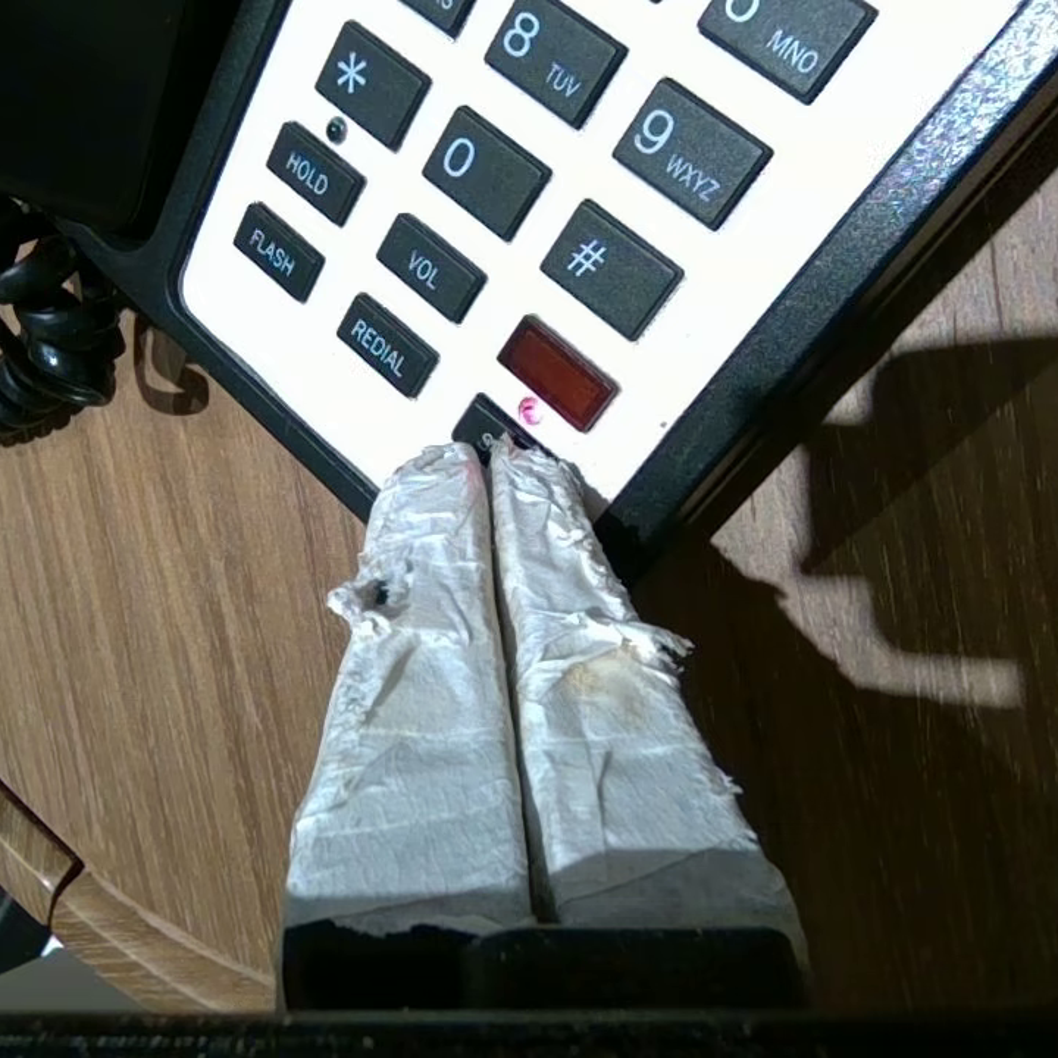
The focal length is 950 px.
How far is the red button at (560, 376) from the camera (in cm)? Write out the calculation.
Actual size: about 1.5 cm
Edge pixels: (511, 335), (602, 412)
Size in pixels = sqrt((602 - 511)^2 + (412 - 335)^2) = 119 px
Depth = focal length * actual size / size in pixels = 950 * 1.5 / 119 = 12.0 cm
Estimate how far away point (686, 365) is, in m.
0.109
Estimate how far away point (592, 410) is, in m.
0.117
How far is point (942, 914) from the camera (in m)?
0.141
